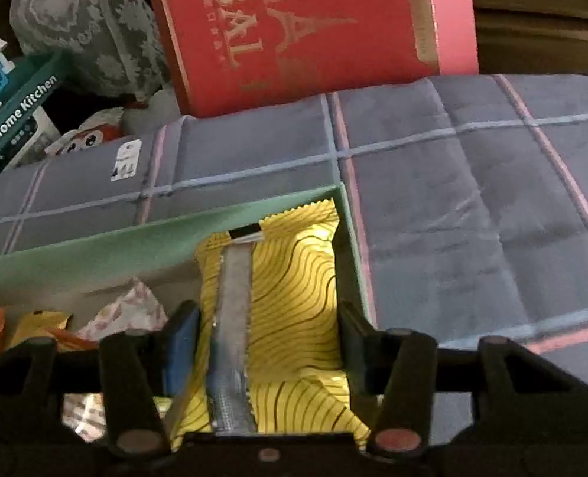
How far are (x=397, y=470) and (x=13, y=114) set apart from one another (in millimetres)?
912

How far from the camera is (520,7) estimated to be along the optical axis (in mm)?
390

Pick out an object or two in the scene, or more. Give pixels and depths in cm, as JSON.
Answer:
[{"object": "yellow snack bag", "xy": [278, 288], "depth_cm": 14.4}]

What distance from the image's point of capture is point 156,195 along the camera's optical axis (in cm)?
34.7

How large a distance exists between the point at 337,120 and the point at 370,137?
0.04 metres

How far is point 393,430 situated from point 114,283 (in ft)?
0.85

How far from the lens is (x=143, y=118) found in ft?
2.50

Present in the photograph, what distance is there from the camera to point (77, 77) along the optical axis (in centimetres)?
90.9

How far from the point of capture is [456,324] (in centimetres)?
22.3

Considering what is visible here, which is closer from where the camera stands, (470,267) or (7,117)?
(470,267)

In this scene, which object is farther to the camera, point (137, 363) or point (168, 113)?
point (168, 113)

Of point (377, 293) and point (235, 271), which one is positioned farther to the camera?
point (377, 293)

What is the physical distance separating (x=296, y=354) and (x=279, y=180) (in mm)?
213

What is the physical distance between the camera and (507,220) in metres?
0.25

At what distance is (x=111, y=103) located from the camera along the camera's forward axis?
958mm

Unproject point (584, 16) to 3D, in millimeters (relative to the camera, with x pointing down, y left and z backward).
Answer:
(-236, -328, -361)

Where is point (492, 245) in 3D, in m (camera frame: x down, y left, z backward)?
(0.006, -0.119, -0.245)

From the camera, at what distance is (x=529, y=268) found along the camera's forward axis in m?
0.23
